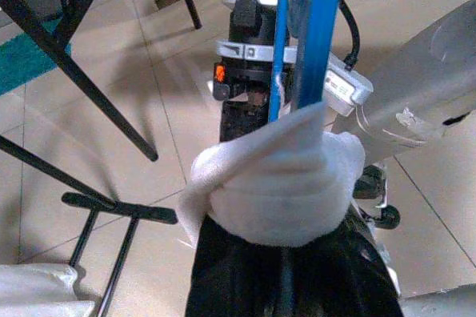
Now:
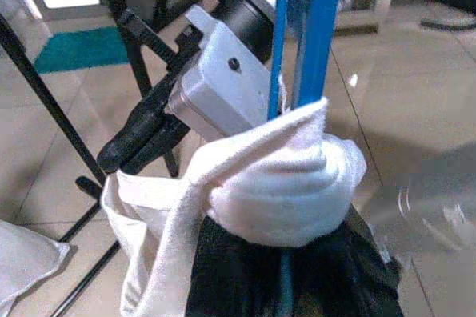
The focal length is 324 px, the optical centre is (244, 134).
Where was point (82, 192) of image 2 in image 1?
[73, 207]
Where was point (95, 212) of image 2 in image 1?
[93, 221]
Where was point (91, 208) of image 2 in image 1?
[88, 219]
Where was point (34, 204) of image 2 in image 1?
[32, 235]
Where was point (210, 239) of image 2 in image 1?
on the gripper
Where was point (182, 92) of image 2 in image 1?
moved
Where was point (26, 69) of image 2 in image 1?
out of view
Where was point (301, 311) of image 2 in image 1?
on the gripper
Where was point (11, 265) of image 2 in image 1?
[35, 298]
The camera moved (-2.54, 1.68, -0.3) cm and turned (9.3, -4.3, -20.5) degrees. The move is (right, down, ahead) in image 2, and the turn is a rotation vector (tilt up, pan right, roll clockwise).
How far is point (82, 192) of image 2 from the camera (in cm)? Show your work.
Same point in image 1: (73, 207)
Lens distortion: small
With the camera's turn undone = (73, 207) rotated by (-9.3, 4.3, 20.5) degrees = (74, 198)
Disparity in x = 74 - 82 = -8 px, too small to triangulate
Depth ~ 99.4 cm
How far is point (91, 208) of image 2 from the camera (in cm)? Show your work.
Same point in image 1: (88, 219)
Lens distortion: small
With the camera's turn undone = (88, 219) rotated by (-9.3, 4.3, 20.5) degrees = (82, 215)
Disparity in x = 82 - 91 = -9 px, too small to triangulate
Depth ~ 94.3 cm
